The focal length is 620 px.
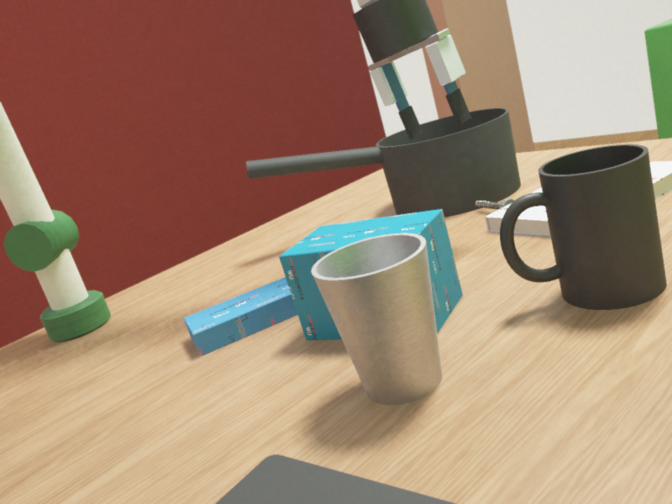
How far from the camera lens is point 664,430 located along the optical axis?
0.301 m

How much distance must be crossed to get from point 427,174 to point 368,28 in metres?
0.210

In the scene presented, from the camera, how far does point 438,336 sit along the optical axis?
46.0 centimetres

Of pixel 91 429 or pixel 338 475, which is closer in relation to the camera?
pixel 338 475

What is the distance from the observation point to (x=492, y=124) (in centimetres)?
72.4

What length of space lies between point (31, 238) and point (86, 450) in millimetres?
312

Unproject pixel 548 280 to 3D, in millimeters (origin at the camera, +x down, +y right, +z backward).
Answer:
(20, 153, -448)

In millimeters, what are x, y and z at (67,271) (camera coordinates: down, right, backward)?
(22, -303, -702)

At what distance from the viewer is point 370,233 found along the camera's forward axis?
1.587ft

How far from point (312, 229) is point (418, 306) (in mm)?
515

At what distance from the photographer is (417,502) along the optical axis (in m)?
0.284

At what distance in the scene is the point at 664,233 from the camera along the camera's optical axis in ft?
1.711

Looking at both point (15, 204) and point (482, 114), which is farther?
point (482, 114)

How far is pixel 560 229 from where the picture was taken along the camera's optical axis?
1.404 ft

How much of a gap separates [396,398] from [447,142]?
404 millimetres

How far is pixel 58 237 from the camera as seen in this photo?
685mm

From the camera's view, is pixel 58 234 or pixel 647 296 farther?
pixel 58 234
